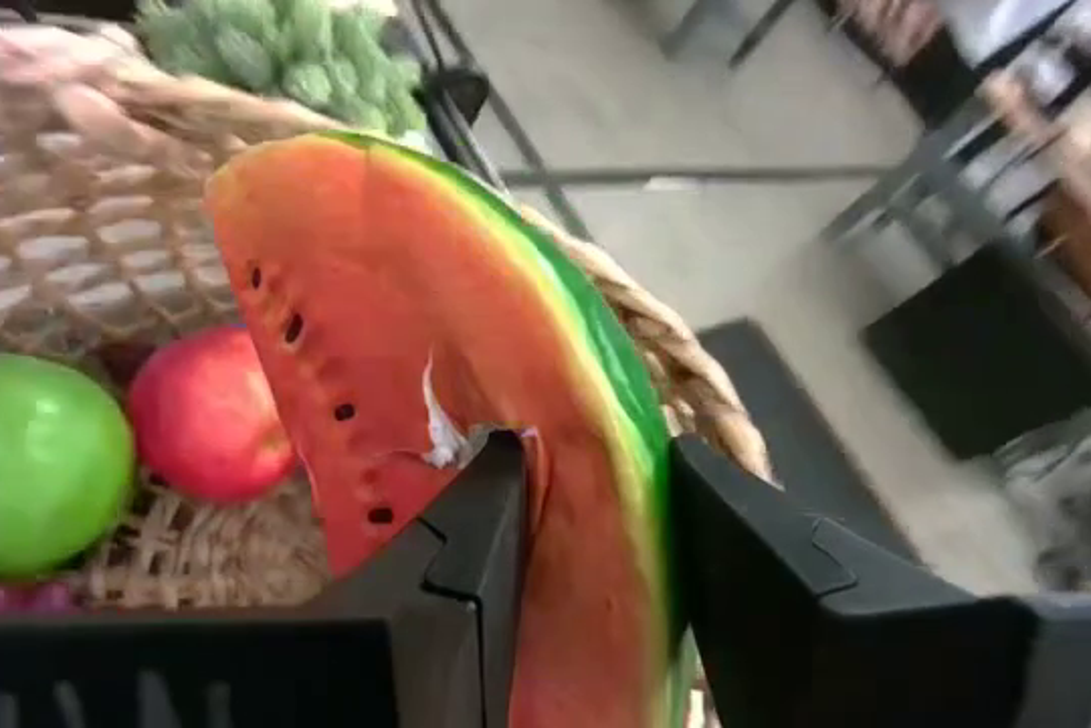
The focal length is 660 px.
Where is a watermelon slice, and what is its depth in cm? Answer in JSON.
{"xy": [453, 365], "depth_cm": 10.4}
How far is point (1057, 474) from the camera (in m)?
2.558
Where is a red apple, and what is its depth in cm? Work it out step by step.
Position in the image: (211, 415)
Endpoints: (174, 340), (235, 499)
Apparent span = √((235 − 174)² + (499 − 340)²) = 170 px
Real span ≈ 7.1 cm
Depth = focal length × real span / apparent span = 660 × 7.1 / 170 = 27.6 cm
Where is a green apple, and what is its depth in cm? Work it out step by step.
Position in the image: (9, 466)
Endpoints: (22, 354), (22, 577)
Apparent span = 577 − 354 = 223 px
Real span ≈ 7.7 cm
Depth = focal length × real span / apparent span = 660 × 7.7 / 223 = 22.8 cm
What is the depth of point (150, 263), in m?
0.269
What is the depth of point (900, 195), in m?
2.740
